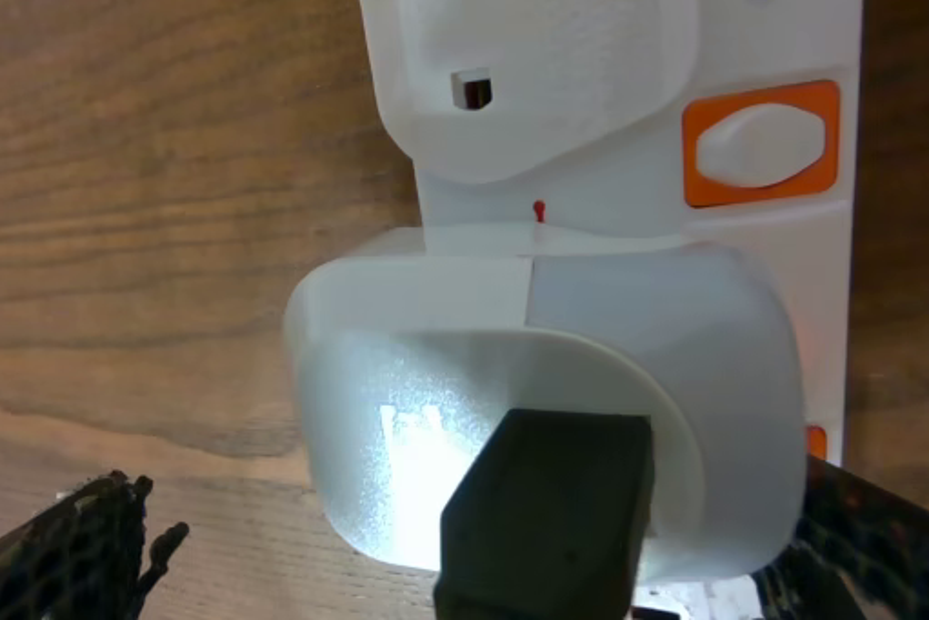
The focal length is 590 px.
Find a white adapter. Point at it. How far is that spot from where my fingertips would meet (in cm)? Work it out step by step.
Where the fingertips would meet: at (411, 506), depth ≈ 9.5 cm
White adapter: at (619, 100), depth ≈ 8.3 cm
Forward = object depth − fingertip depth = 8.3 − 9.5 = -1.2 cm
Right of the fingertips ≈ 2.9 cm
Down from the fingertips ≈ -6.2 cm
Total distance = √(forward² + right² + down²) = √((-1.2)² + 2.9² + (-6.2)²) = 6.9 cm
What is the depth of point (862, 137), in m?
0.098
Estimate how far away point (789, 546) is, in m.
0.070
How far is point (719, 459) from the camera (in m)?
0.064
